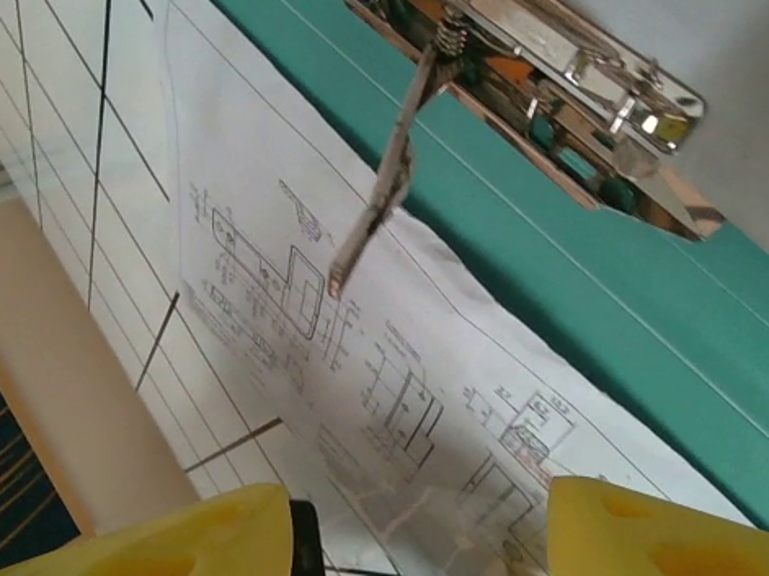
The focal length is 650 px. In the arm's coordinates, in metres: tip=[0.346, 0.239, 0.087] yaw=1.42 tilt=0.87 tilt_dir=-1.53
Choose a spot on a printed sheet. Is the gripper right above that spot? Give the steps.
Printed sheet: pixel (373, 367)
Where the gripper would land: (677, 309)
Error right in the image ≈ -0.104 m
Error up in the image ≈ -0.087 m
Image right, in the arm's axes = (cos(yaw), sin(yaw)) = (cos(1.42), sin(1.42)) = (0.150, 0.989)
Image up, in the arm's axes = (-sin(yaw), cos(yaw)) = (-0.989, 0.150)
Move = error right × image right + error up × image up = -0.104 × (0.150, 0.989) + (-0.087) × (-0.989, 0.150) = (0.070, -0.116) m
Goal = tip + move = (0.346, 0.239) + (0.070, -0.116) = (0.416, 0.123) m
Distance to move = √(0.070² + (-0.116)²) = 0.135 m
Lined up (within 0.02 m)? 0.135 ≥ 0.02, so no
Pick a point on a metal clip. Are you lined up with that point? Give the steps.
Metal clip: pixel (533, 33)
Where the gripper would land: (677, 309)
Error right in the image ≈ -0.042 m
Error up in the image ≈ 0.046 m
Image right, in the arm's axes = (cos(yaw), sin(yaw)) = (cos(1.42), sin(1.42)) = (0.150, 0.989)
Image up, in the arm's axes = (-sin(yaw), cos(yaw)) = (-0.989, 0.150)
Move = error right × image right + error up × image up = -0.042 × (0.150, 0.989) + 0.046 × (-0.989, 0.150) = (-0.052, -0.035) m
Goal = tip + move = (0.346, 0.239) + (-0.052, -0.035) = (0.294, 0.204) m
Distance to move = √((-0.052)² + (-0.035)²) = 0.063 m
Lined up (within 0.02 m)? 0.063 ≥ 0.02, so no
